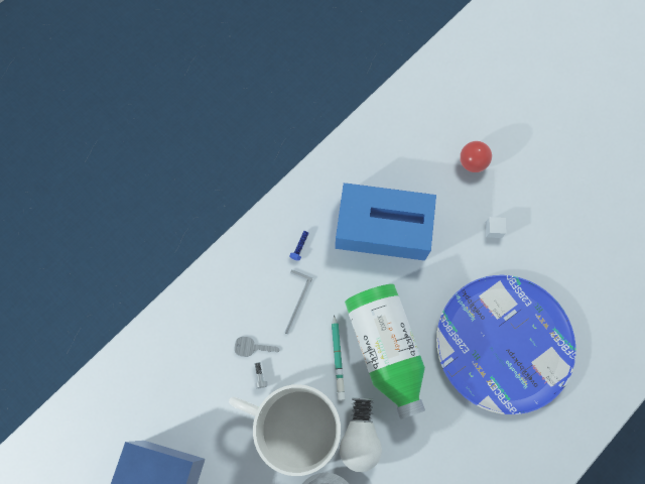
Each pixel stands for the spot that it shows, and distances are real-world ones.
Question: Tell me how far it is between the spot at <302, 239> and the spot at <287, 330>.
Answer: 4.4 inches

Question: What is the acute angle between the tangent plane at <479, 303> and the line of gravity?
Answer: 90°

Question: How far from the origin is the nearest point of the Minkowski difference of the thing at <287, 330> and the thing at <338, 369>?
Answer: 1.6 inches

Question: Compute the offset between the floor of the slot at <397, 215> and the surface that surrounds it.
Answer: 0.5 inches

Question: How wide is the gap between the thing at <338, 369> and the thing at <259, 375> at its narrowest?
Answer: 3.1 inches

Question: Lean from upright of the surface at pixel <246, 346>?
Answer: 90°

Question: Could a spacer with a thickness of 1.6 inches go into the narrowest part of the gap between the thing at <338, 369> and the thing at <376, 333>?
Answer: nope

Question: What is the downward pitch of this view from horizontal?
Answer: 74°

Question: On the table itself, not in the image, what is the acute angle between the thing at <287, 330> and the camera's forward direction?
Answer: 23°

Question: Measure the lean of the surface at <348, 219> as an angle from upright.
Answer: 90°

